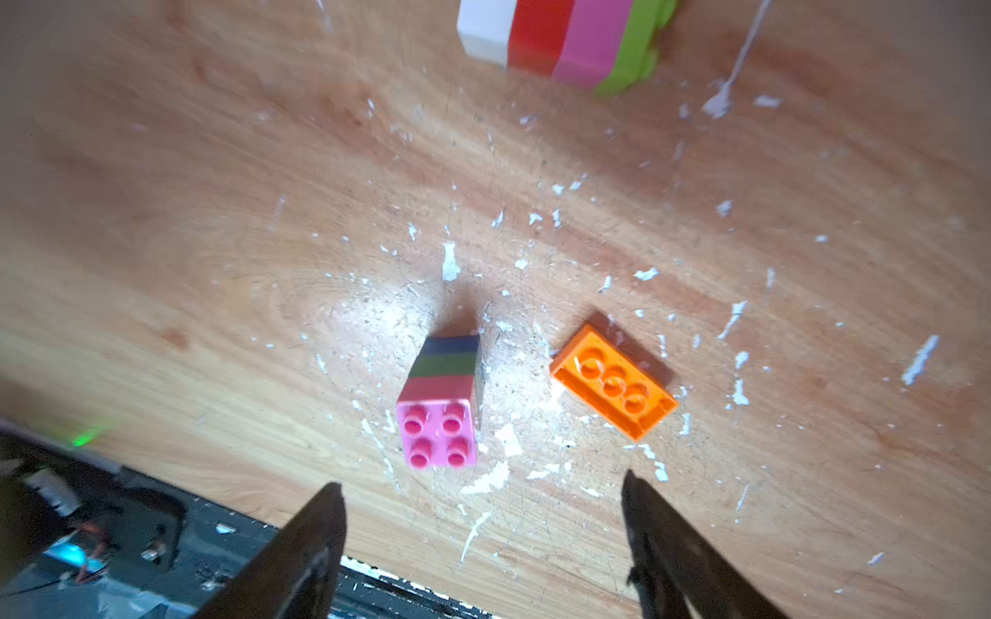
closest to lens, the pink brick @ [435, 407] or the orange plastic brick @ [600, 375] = The pink brick.
